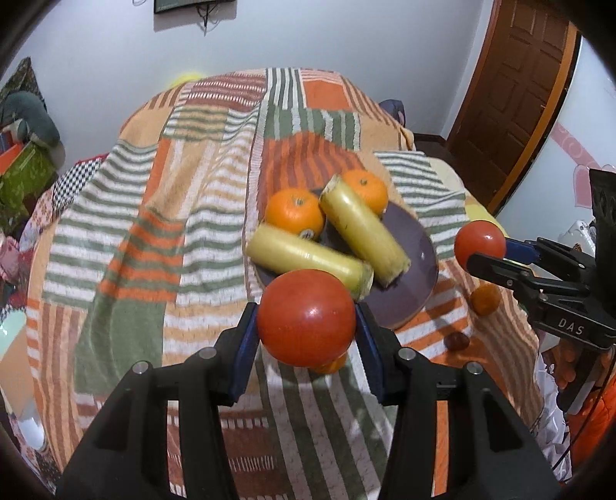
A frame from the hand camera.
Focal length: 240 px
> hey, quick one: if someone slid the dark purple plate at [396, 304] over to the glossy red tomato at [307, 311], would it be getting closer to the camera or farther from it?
closer
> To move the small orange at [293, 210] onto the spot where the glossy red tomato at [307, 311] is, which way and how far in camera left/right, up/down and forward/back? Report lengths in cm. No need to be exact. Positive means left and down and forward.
[-1, 6, -13]
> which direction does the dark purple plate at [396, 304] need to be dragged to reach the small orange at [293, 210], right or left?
left
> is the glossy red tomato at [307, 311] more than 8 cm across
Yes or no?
no
